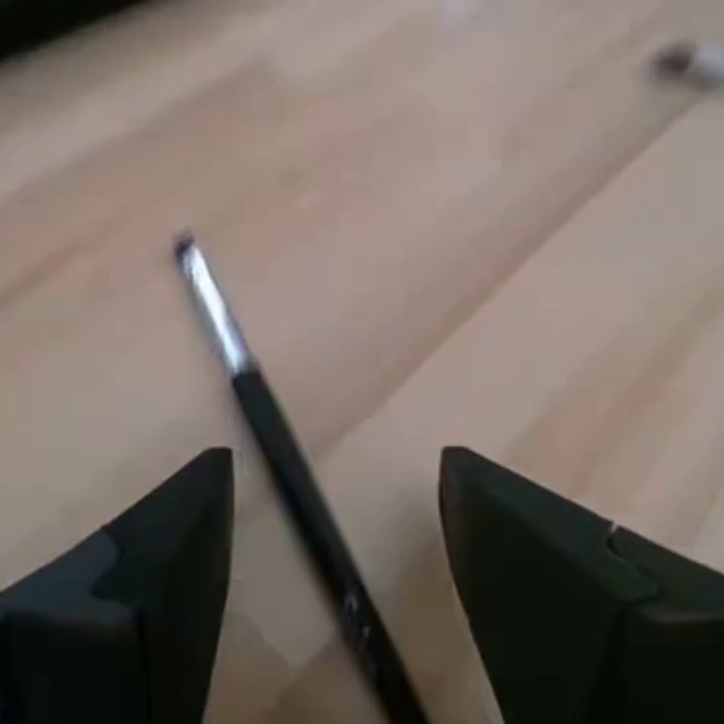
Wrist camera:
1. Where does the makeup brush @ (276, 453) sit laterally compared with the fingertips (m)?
Left by 0.011 metres.
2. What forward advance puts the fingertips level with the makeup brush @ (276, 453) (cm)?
Approx. 0.8 centimetres.
